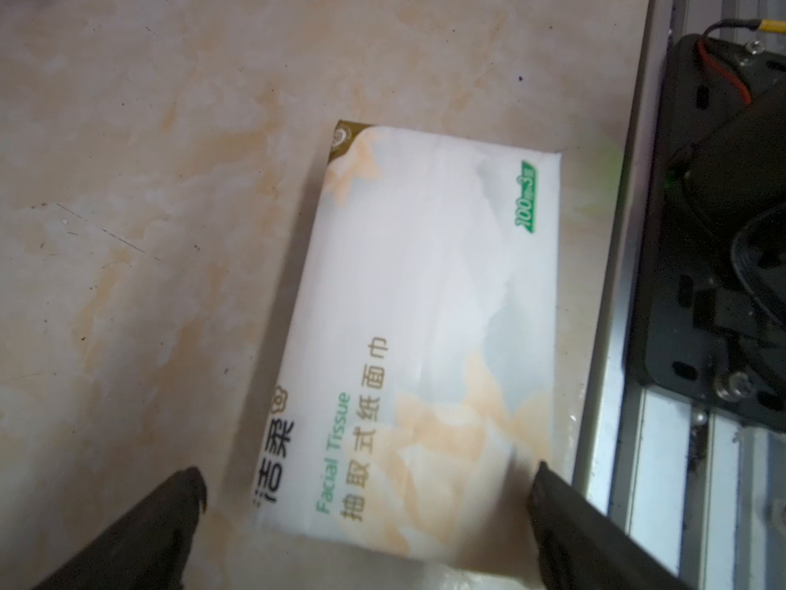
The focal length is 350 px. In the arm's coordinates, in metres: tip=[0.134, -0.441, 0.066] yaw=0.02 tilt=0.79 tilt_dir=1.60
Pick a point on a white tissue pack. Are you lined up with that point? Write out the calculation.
White tissue pack: at (407, 436)
Going straight down, the gripper lands at: (360, 489)
Offset right in the picture ≈ 0.013 m
Offset up in the picture ≈ 0.013 m
Picture right, in the arm's axes = (cos(yaw), sin(yaw)) = (cos(0.02), sin(0.02)) = (1.000, 0.020)
Picture up, in the arm's axes = (-sin(yaw), cos(yaw)) = (-0.020, 1.000)
Move = offset right × picture right + offset up × picture up = 0.013 × (1.000, 0.020) + 0.013 × (-0.020, 1.000) = (0.013, 0.013) m
New position = tip + move = (0.134, -0.441) + (0.013, 0.013) = (0.147, -0.428) m
Length of the move = √(0.013² + 0.013²) = 0.018 m
Lined up (within 0.02 m)? 0.018 < 0.02, so yes
